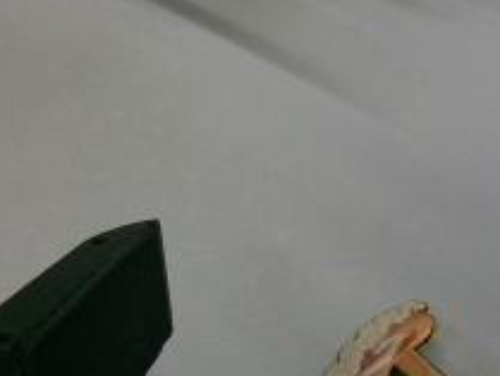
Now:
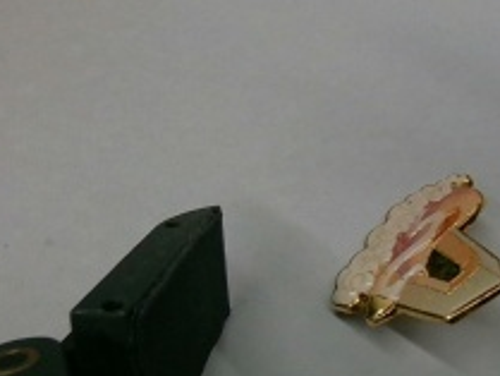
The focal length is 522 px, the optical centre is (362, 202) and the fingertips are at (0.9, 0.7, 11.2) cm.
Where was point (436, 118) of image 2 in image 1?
[400, 250]
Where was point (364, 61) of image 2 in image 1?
[343, 198]
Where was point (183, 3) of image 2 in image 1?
[192, 141]
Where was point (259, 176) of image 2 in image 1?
[251, 295]
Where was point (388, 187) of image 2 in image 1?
[358, 309]
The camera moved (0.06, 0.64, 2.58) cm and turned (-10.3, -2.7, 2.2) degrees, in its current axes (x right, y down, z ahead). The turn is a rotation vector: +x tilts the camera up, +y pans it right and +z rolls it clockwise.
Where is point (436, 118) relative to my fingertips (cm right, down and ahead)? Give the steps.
In image 1: (400, 250)
Lens distortion: small
Without the rotation = (400, 250) rotated by (10.3, 2.7, -2.2) degrees = (425, 154)
Disparity in y = 154 - 118 = 36 px
Pixels from centre = 154 - 202 = -48 px
Depth = (focal length * move down - pixels from centre * move ahead) / disparity = (522 * 0.64 - (-48) * 2.58) / 36 = (334.08 - (-123.84)) / 36 = 457.92 / 36 = 12.7 cm
Right of the camera = (x - centre x) * depth / focal length = (436 - 362) * 12.7 / 522 = 1.8 cm
Down from the camera = (y - centre y) * depth / focal length = (118 - 202) * 12.7 / 522 = -2.0 cm
Offset = (right, down, depth) - fingertips = (1.8, -2.0, 12.7) - (0.9, 0.7, 11.2) = (0.9, -2.7, 1.5) cm
Between the fingers? no
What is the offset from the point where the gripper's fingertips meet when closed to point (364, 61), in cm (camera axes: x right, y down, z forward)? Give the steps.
In image 1: (343, 198)
Lens distortion: small
Without the rotation = (343, 198) rotated by (10.3, 2.7, -2.2) degrees = (366, 103)
Disparity in y = 103 - 61 = 42 px
Pixels from centre = 103 - 202 = -99 px
Depth = (focal length * move down - pixels from centre * move ahead) / disparity = (522 * 0.64 - (-99) * 2.58) / 42 = (334.08 - (-255.42)) / 42 = 589.5 / 42 = 14.0 cm
Right of the camera = (x - centre x) * depth / focal length = (364 - 362) * 14.0 / 522 = 0.1 cm
Down from the camera = (y - centre y) * depth / focal length = (61 - 202) * 14.0 / 522 = -3.8 cm
Offset = (right, down, depth) - fingertips = (0.1, -3.8, 14.0) - (0.9, 0.7, 11.2) = (-0.8, -4.5, 2.8) cm
Between the fingers? no
